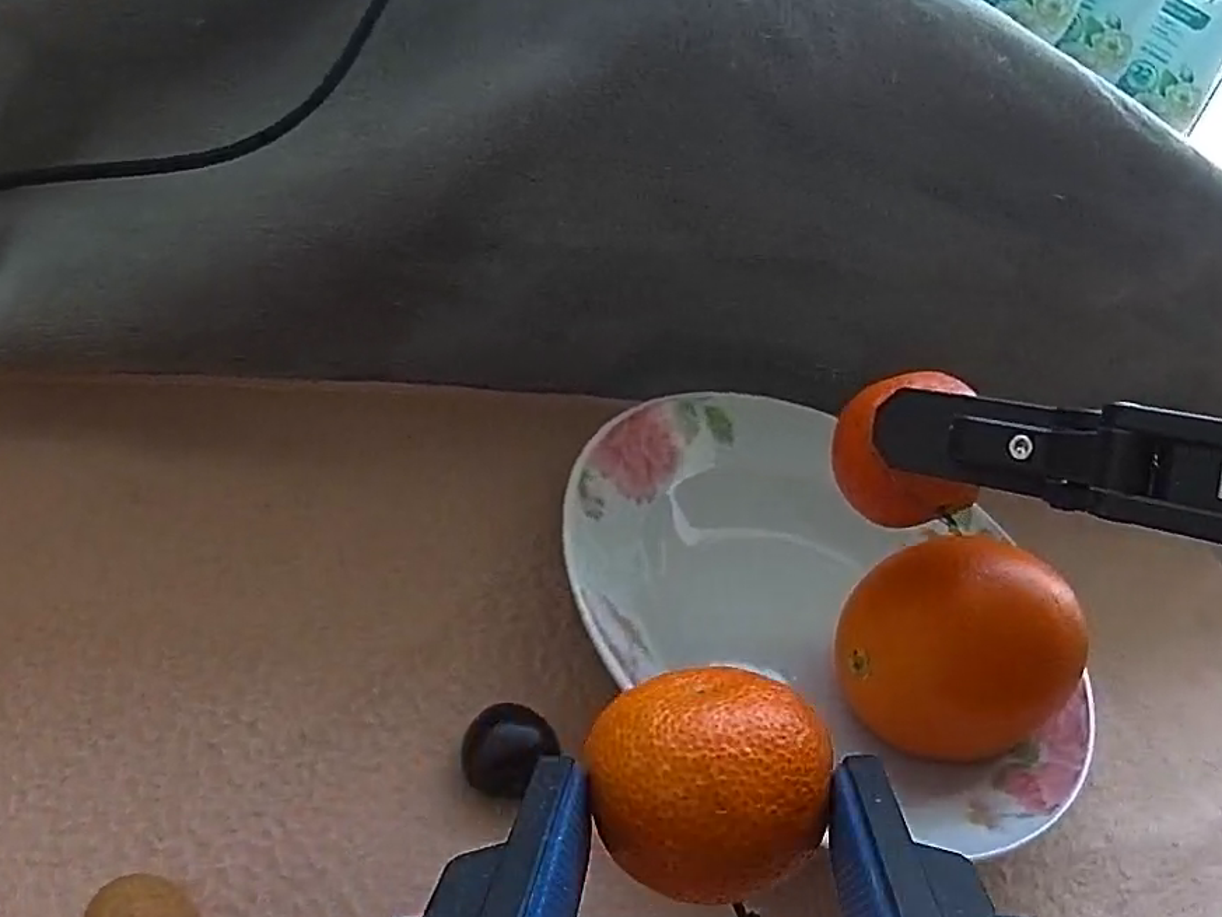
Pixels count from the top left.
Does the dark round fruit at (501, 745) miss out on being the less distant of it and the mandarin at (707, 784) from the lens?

yes

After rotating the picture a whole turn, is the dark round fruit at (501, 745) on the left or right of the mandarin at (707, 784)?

left

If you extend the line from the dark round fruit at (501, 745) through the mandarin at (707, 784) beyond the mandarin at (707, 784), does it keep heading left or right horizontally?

right

